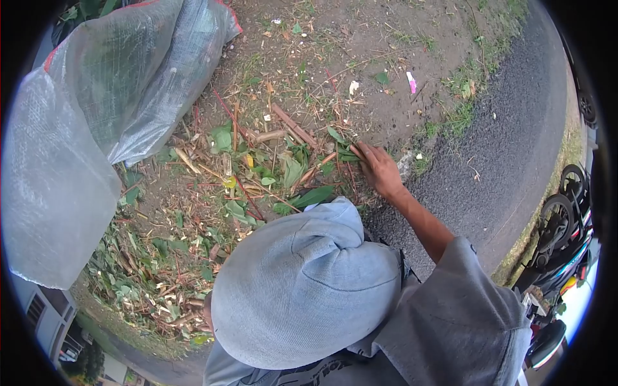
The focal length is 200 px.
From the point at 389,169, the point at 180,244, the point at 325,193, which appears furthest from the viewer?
the point at 180,244

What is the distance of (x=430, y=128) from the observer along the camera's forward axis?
463mm

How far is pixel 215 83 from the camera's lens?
40.1cm

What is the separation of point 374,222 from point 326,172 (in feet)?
0.709

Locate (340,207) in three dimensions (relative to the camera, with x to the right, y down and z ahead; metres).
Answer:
(0.081, 0.029, 0.437)

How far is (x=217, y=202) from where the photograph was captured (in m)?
0.519

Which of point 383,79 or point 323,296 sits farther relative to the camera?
point 383,79

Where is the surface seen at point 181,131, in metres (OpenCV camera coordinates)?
(-0.328, -0.167, 0.436)

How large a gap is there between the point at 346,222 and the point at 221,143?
34.2cm

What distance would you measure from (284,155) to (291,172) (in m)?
0.044

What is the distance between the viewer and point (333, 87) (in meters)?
0.433

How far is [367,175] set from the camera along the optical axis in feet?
1.551

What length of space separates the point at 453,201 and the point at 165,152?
0.926 m

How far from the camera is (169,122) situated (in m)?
0.321

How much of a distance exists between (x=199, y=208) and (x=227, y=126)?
0.260m

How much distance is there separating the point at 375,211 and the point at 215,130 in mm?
494

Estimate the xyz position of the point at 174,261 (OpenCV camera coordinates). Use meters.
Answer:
(-0.488, 0.253, 0.594)

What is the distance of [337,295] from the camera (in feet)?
0.441

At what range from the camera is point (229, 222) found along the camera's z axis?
55.3 centimetres

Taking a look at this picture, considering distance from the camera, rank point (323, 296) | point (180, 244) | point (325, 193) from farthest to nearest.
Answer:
point (180, 244) → point (325, 193) → point (323, 296)

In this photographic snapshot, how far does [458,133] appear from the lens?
0.468m

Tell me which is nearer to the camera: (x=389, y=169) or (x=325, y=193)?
(x=389, y=169)

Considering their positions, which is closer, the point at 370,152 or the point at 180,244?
the point at 370,152
